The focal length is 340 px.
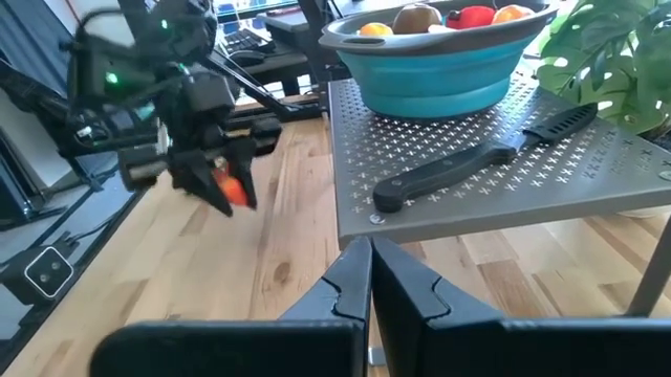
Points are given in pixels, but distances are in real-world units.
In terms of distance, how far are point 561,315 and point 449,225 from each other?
0.555 feet

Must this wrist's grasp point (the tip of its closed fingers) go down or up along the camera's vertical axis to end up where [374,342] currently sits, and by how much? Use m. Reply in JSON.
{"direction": "down", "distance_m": 0.107}

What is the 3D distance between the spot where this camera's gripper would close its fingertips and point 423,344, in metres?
0.051

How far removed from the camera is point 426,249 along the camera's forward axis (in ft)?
1.176

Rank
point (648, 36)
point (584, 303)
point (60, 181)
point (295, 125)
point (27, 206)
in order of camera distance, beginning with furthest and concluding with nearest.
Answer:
point (60, 181)
point (27, 206)
point (295, 125)
point (584, 303)
point (648, 36)

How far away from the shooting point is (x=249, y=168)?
1.279 ft

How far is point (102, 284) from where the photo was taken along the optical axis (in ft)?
1.251

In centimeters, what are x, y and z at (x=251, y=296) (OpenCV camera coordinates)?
(-9.0, 10.7, 33.7)

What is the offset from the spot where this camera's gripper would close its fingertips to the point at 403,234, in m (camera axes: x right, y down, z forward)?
(0.024, 0.007, 0.082)

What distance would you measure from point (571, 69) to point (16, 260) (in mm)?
578

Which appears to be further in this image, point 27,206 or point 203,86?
point 27,206

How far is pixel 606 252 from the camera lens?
0.322 meters

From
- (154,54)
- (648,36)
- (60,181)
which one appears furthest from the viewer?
(60,181)

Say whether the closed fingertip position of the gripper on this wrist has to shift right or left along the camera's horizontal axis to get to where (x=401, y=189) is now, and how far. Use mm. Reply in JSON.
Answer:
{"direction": "right", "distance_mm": 24}

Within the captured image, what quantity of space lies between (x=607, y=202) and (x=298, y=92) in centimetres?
93.7

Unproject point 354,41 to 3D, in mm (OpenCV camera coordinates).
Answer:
(9, -104, 239)

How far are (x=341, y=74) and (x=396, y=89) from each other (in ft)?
1.530

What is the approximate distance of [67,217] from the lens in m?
2.178

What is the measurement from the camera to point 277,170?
55.3 cm

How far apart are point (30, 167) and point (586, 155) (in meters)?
3.040

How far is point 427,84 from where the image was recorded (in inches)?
10.19

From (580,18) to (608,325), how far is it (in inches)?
14.47

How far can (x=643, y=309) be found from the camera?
25.9cm

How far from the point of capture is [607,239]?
0.335 m

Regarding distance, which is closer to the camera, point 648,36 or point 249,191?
point 648,36

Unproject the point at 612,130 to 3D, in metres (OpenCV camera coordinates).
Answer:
(0.196, -0.042, 0.244)

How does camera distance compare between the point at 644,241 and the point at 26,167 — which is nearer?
the point at 644,241
